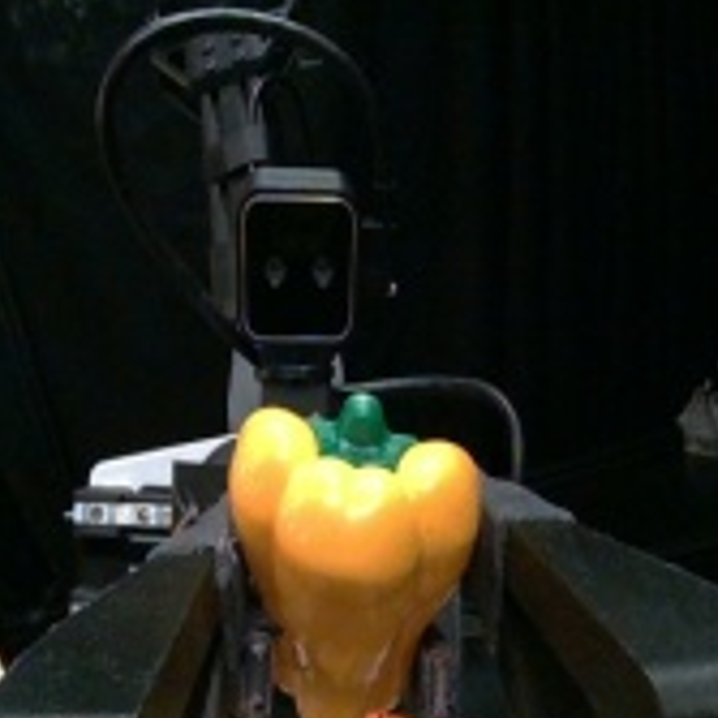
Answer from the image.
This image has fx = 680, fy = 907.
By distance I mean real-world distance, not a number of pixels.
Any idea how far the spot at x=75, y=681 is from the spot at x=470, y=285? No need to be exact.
71 centimetres

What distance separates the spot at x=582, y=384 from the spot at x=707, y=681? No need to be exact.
76 centimetres

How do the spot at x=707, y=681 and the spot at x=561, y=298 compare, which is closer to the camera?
The spot at x=707, y=681

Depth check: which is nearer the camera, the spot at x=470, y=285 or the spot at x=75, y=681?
The spot at x=75, y=681

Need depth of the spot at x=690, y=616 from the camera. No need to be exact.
9 centimetres

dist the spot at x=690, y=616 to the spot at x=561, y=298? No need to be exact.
72 centimetres

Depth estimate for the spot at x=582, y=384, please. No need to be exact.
80 centimetres

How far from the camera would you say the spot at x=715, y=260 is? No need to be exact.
77 centimetres

